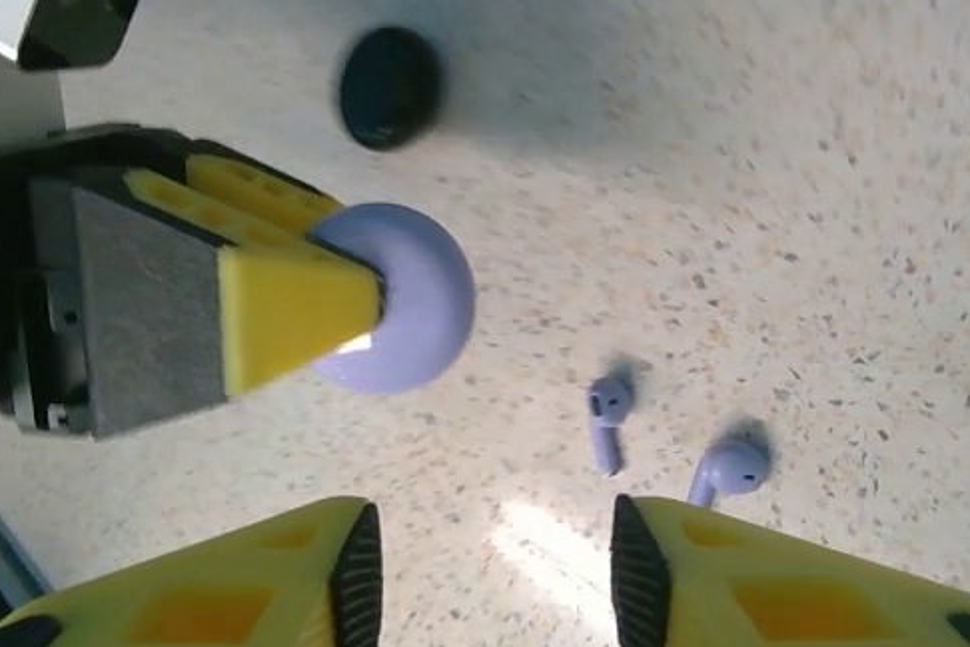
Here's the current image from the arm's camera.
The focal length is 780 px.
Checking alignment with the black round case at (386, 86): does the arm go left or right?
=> From what I can see, left.
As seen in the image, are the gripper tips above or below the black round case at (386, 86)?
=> The gripper tips appear below the black round case at (386, 86) in the image.
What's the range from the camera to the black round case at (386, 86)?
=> The black round case at (386, 86) sits about 29.8 cm away.
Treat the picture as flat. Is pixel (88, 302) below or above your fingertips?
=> In the picture, pixel (88, 302) is above the fingertips.
